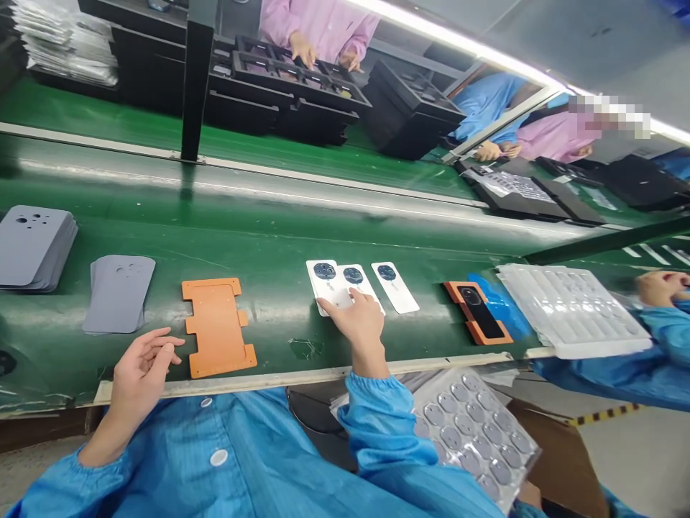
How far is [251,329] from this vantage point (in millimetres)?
387

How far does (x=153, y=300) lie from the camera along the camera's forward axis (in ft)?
0.974

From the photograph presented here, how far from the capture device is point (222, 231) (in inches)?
17.49

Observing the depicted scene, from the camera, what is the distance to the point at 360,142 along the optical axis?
1.000 m

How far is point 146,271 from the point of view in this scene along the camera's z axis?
29.6 centimetres

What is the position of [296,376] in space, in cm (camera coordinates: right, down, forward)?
(-8.2, 27.6, 40.1)

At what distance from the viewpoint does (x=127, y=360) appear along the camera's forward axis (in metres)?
0.200

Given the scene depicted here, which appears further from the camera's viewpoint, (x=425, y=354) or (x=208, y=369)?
(x=425, y=354)

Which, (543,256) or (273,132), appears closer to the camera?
(273,132)

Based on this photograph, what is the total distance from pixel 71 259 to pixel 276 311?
0.400 meters

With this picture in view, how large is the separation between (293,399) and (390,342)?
2.688ft

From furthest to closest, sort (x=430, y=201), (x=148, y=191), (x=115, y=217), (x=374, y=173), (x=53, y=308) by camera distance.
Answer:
(x=430, y=201) > (x=374, y=173) > (x=148, y=191) > (x=115, y=217) > (x=53, y=308)

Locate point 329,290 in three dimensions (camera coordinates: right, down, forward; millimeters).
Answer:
(-35, 93, 538)

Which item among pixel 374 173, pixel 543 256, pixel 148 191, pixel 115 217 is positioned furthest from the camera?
pixel 543 256

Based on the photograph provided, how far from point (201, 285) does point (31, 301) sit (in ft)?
0.880

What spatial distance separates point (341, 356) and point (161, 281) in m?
0.402

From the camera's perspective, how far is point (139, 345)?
0.220 metres

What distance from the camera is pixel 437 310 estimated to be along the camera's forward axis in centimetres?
74.1

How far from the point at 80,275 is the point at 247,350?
1.092 feet

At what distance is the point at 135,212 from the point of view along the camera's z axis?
1.140 ft

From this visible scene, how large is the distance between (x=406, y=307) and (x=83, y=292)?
0.695 m

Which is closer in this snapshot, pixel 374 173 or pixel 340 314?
pixel 340 314

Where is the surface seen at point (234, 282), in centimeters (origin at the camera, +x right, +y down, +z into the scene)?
(-19.4, 6.1, 38.0)
